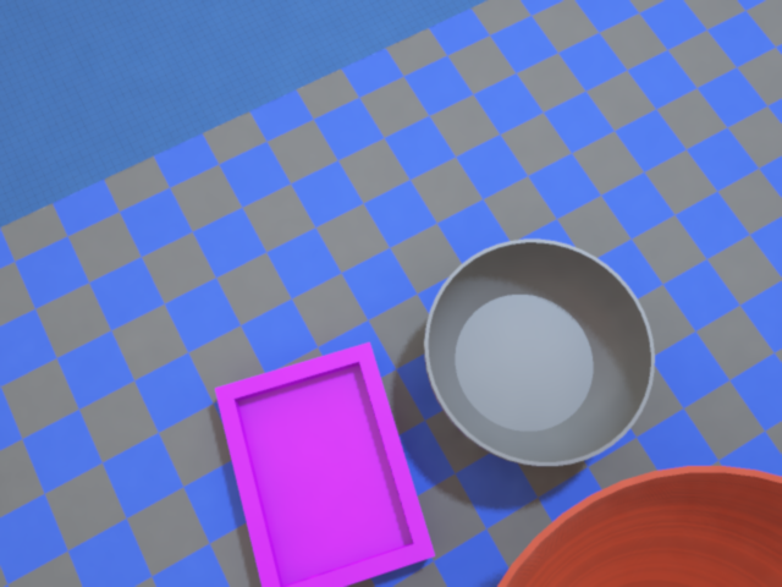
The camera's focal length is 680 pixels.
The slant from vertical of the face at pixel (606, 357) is 45 degrees.
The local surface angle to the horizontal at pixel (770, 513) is 60 degrees.
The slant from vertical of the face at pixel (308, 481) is 90 degrees.
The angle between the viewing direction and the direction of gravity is 16 degrees.
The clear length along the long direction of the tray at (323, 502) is 3 inches.
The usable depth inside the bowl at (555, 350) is 1 inch.
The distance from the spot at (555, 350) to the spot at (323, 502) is 4 inches.
